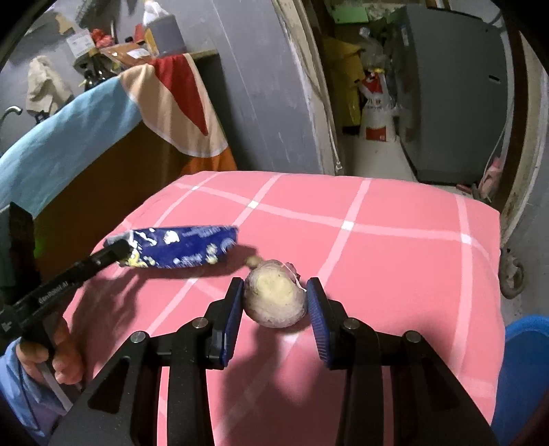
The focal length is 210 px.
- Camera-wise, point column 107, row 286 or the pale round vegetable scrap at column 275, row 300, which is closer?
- The pale round vegetable scrap at column 275, row 300.
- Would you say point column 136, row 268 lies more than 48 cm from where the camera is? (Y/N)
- N.
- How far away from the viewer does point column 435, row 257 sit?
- 11.5 cm.
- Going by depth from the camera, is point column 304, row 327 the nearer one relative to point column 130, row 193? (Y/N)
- Y.
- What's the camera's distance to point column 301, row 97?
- 47.7 cm.
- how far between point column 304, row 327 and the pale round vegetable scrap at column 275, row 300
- 3.7 cm.
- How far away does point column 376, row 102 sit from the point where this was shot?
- 104.3 cm.
